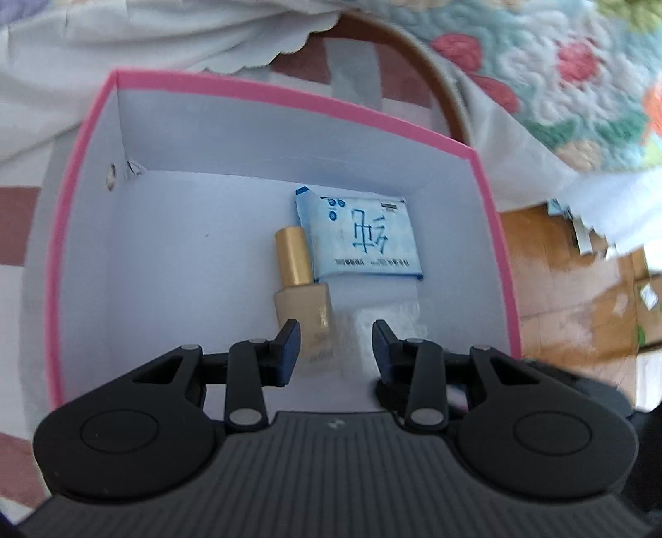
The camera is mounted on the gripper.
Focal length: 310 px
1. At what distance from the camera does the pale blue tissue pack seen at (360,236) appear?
26.8 cm.
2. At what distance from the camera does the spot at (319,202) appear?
25.5 cm.
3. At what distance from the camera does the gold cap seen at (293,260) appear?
22.9 cm.
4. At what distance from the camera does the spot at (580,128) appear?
21.2 cm.
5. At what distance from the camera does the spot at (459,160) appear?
25.5 cm.
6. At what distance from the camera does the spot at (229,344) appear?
21.4 cm.
